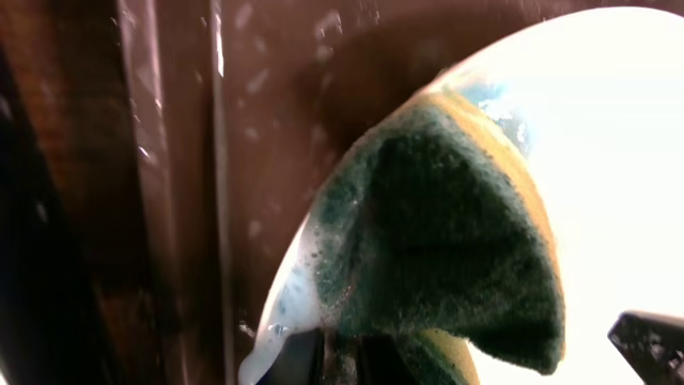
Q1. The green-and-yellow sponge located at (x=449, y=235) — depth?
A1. I'd say 9.7 centimeters.

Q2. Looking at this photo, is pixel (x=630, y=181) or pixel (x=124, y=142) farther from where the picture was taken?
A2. My answer is pixel (x=630, y=181).

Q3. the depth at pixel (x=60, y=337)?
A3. Around 7.6 centimeters.

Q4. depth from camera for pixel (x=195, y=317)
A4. Approximately 8.4 centimeters.

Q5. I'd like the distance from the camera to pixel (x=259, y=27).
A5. 7.5 centimeters.

